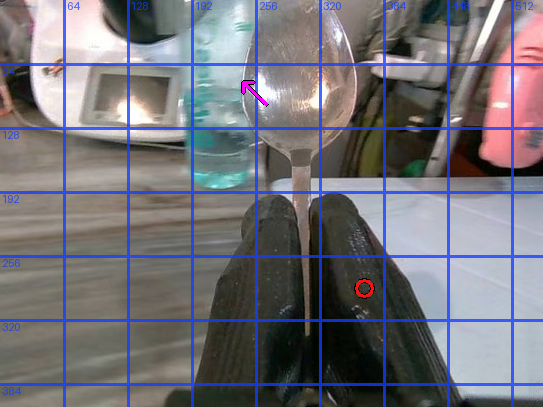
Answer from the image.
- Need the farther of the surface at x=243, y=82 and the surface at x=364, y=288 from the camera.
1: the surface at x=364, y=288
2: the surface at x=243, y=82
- 2
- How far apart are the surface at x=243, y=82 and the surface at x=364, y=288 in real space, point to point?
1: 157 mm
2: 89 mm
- 2
